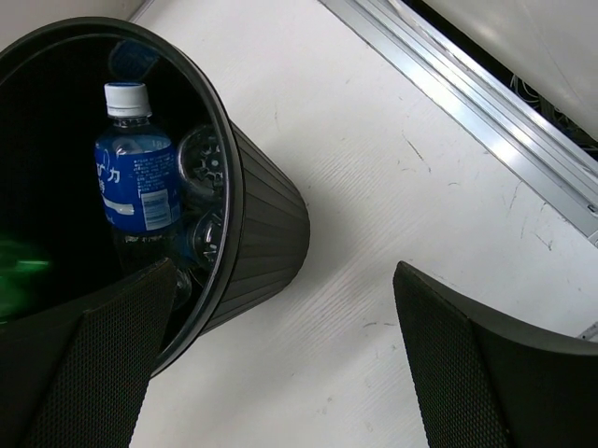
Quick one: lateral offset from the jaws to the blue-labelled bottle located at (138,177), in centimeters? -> 11.9 cm to the left
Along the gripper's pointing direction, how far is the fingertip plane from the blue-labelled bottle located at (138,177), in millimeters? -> Roughly 127 mm
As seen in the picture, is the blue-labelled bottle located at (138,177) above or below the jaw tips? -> Above
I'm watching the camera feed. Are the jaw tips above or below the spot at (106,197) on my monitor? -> Below
